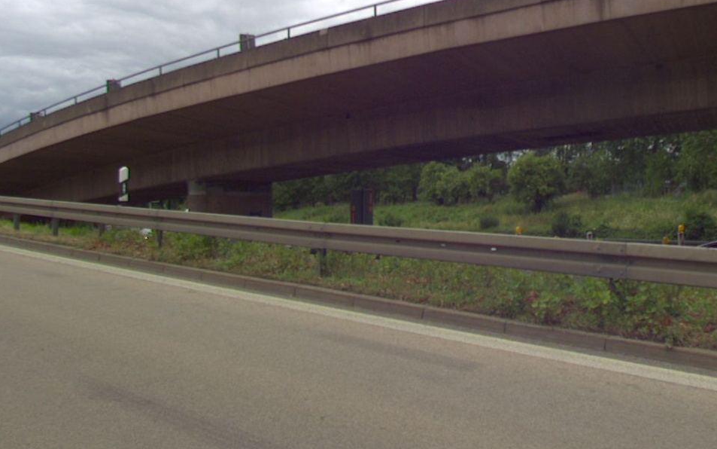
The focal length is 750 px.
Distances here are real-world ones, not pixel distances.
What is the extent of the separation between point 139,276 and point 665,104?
1380cm

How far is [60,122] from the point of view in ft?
96.8

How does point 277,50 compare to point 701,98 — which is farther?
point 277,50

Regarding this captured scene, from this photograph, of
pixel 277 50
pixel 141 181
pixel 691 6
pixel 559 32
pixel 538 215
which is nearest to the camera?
pixel 691 6

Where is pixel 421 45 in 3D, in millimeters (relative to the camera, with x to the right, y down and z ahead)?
(1540, -4207, 17881)

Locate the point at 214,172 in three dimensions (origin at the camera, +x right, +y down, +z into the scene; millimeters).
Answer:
(-5491, -1969, 29438)

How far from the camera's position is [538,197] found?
2462 inches

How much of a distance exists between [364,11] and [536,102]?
17.7 ft

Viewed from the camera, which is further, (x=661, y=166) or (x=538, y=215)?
(x=538, y=215)

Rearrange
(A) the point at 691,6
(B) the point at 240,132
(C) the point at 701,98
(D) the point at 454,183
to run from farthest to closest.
(D) the point at 454,183 > (B) the point at 240,132 > (C) the point at 701,98 > (A) the point at 691,6

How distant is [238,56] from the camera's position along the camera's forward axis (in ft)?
71.2

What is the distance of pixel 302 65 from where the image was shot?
2020 cm

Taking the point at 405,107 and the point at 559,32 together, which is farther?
the point at 405,107

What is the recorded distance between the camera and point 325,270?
33.1ft

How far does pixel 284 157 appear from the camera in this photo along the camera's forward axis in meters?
26.5

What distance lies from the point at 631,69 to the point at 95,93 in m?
18.8

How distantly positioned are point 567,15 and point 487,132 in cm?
593

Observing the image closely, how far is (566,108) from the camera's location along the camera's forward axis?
1998 centimetres

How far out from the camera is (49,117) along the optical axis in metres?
30.2

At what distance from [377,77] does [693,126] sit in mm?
8989

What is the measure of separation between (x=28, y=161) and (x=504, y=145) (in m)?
22.3

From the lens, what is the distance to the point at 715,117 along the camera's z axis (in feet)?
62.5

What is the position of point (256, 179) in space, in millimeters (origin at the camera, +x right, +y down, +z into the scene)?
(-3898, -1731, 29697)
